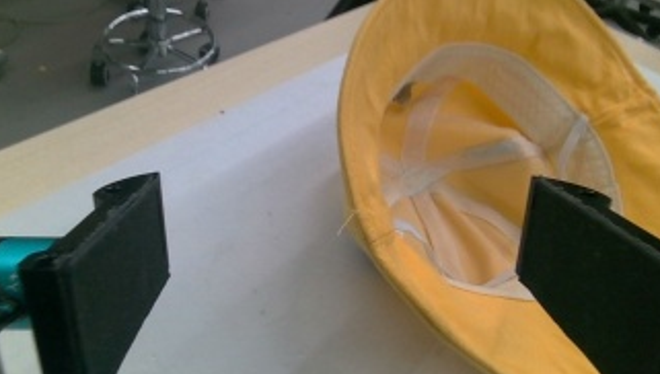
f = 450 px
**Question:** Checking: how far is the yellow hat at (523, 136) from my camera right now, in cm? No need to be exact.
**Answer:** 29

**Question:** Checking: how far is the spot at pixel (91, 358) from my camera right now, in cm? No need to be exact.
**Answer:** 6

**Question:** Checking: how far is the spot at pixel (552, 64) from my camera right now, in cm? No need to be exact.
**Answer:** 28

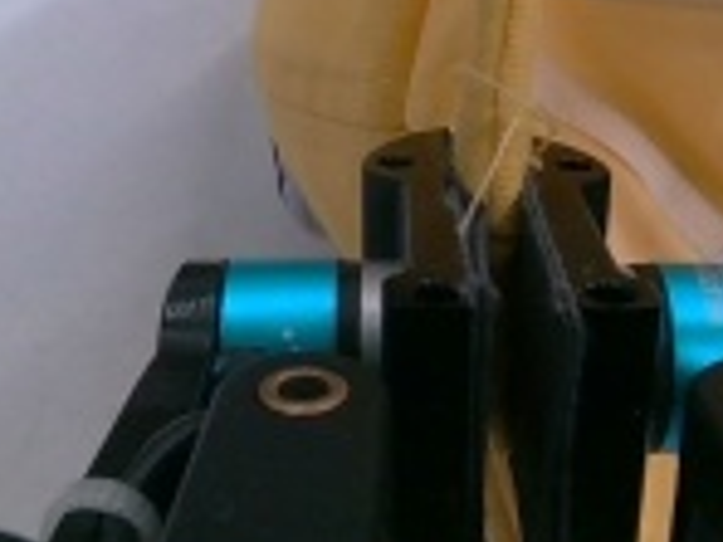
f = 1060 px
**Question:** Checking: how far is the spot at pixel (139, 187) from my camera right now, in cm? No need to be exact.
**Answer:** 21

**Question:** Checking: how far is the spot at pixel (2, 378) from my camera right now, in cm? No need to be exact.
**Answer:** 18

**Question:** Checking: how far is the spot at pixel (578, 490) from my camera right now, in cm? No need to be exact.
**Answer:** 8

